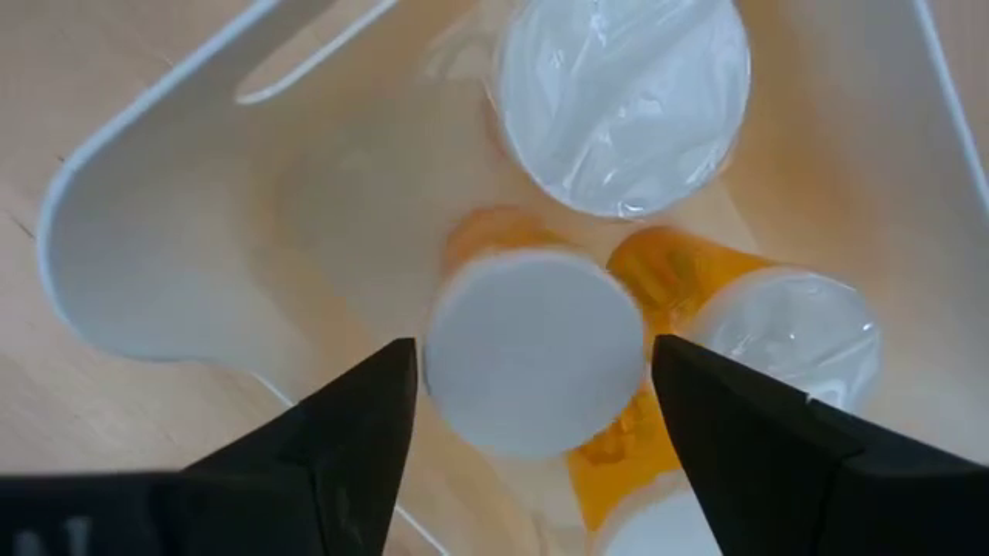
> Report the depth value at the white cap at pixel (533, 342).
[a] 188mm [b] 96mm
[b] 96mm
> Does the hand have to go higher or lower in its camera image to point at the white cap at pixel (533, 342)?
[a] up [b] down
[a] up
